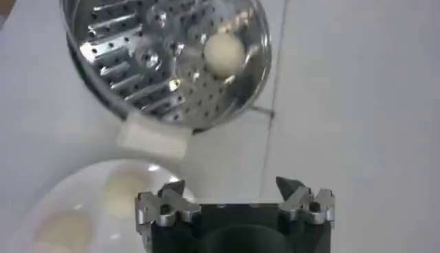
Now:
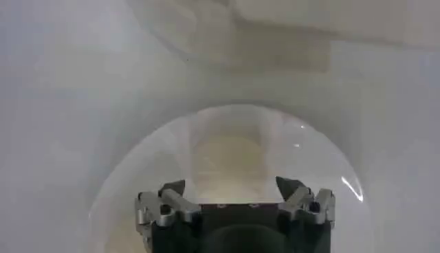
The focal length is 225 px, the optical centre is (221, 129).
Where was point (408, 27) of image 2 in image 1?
[240, 131]
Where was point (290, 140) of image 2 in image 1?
[164, 182]
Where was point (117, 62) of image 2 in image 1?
[71, 123]
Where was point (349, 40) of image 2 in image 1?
[208, 133]
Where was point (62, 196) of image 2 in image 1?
[10, 199]
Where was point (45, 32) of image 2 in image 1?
[30, 99]
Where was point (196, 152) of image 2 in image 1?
[108, 182]
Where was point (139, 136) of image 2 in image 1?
[74, 168]
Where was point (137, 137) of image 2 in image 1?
[73, 168]
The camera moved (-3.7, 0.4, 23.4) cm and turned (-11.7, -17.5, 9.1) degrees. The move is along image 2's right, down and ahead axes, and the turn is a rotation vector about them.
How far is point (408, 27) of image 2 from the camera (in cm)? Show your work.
In image 1: (240, 131)
Lens distortion: small
With the camera's turn undone = (240, 131) rotated by (11.7, 17.5, -9.1) degrees = (311, 73)
Shift in x = 311 - 408 = -97 px
Pixels from centre = 311 - 221 = 90 px
Depth = (focal length × move right - pixels from centre × move ahead) / shift = (225 × (-3.7) - 90 × 23.4) / (-97) = (-832.5 - 2106) / (-97) = -2938.5 / (-97) = 30.3 cm
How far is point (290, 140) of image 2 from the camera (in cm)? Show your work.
In image 1: (164, 182)
Lens distortion: small
With the camera's turn undone = (164, 182) rotated by (11.7, 17.5, -9.1) degrees = (239, 137)
Shift in x = 239 - 290 = -51 px
Pixels from centre = 239 - 221 = 18 px
Depth = (focal length × move right - pixels from centre × move ahead) / shift = (225 × (-3.7) - 18 × 23.4) / (-51) = (-832.5 - 421.2) / (-51) = -1253.7 / (-51) = 24.6 cm
